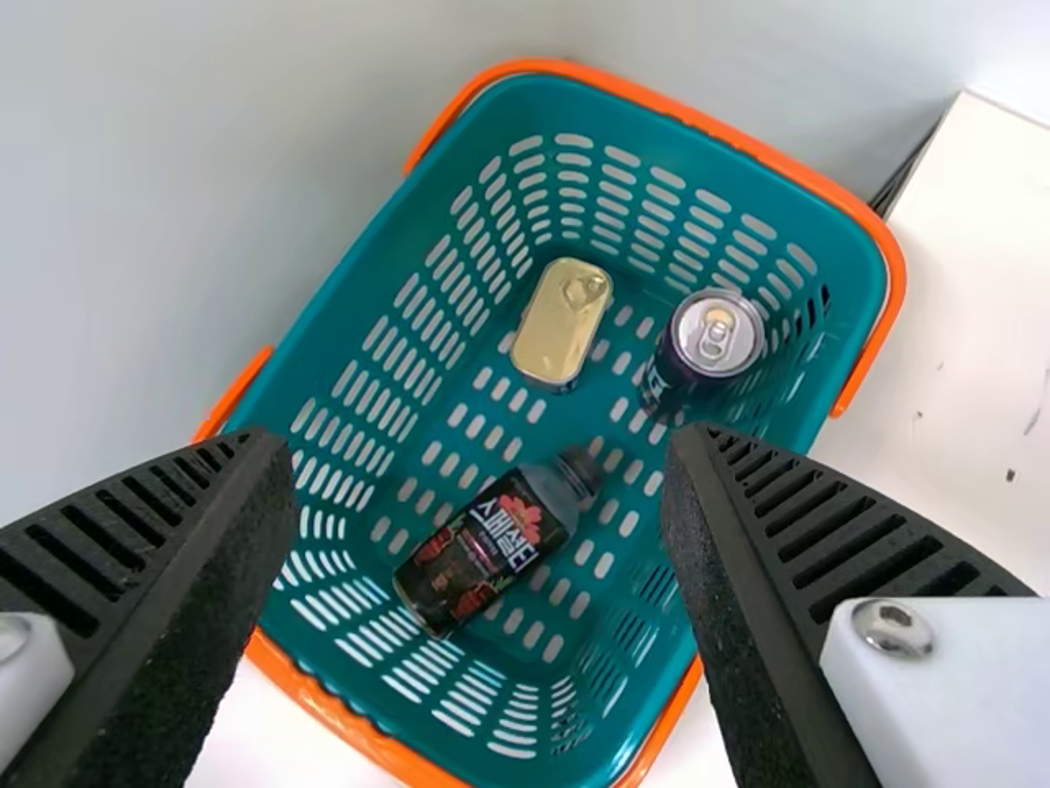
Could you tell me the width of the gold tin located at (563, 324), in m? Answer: 0.056m
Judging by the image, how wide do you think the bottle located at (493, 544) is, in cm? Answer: 6.1cm
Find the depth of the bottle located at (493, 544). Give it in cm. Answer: 43.5cm
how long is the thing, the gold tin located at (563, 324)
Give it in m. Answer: 0.104m
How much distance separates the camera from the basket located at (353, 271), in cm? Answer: 34.9cm
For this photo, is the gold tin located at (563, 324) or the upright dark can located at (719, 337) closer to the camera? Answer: The upright dark can
